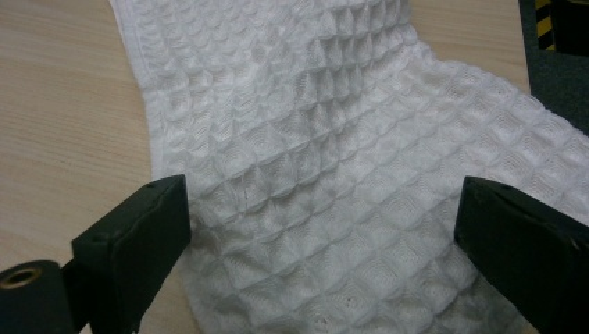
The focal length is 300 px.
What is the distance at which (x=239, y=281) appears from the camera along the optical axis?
0.299ft

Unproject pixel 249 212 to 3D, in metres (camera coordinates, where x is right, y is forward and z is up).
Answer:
(-0.014, 0.098, -0.014)

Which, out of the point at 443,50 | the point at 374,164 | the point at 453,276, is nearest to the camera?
the point at 453,276

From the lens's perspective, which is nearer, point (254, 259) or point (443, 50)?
point (254, 259)

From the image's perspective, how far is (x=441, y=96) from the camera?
127 mm

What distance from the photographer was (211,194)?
9.9 centimetres

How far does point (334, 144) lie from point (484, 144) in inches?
2.24

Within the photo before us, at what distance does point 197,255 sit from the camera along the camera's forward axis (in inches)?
3.75

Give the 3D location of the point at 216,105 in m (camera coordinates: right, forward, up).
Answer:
(-0.033, 0.130, 0.027)

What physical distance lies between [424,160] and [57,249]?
137mm

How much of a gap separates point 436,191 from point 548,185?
3.8 centimetres

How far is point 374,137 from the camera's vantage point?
12.1cm

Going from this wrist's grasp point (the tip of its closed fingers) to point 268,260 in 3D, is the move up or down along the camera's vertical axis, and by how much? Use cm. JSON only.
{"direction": "down", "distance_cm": 2.1}

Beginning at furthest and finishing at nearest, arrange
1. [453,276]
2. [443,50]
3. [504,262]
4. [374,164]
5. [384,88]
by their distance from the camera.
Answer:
1. [443,50]
2. [384,88]
3. [374,164]
4. [453,276]
5. [504,262]

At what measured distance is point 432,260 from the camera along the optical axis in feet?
0.30

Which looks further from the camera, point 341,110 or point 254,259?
point 341,110

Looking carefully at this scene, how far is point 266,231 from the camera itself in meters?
0.10

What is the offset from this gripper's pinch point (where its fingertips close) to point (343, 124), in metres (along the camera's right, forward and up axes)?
(0.011, 0.007, 0.025)

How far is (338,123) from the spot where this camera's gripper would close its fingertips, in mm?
28

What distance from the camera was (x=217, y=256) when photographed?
0.311ft

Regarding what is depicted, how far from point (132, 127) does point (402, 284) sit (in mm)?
126

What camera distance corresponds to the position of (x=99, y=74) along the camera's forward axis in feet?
0.51

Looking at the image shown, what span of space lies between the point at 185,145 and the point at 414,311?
0.10 meters

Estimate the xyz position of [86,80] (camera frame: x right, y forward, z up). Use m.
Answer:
(-0.106, 0.153, 0.045)

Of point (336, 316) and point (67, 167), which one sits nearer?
point (336, 316)

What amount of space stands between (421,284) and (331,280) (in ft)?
0.09

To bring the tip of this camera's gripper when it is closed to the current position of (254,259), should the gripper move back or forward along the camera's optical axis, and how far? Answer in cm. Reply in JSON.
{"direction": "back", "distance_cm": 1.9}
